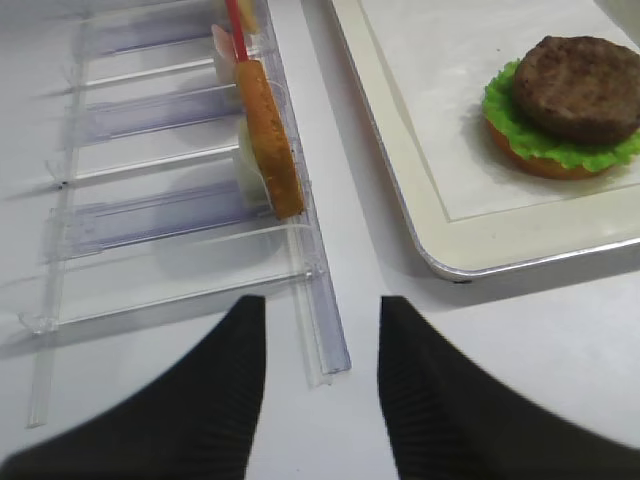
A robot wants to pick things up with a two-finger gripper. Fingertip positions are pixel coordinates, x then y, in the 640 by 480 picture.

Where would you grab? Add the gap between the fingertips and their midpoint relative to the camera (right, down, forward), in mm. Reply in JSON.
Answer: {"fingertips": [[232, 142], [298, 123]], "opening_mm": 41, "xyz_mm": [-33, -50, 291]}

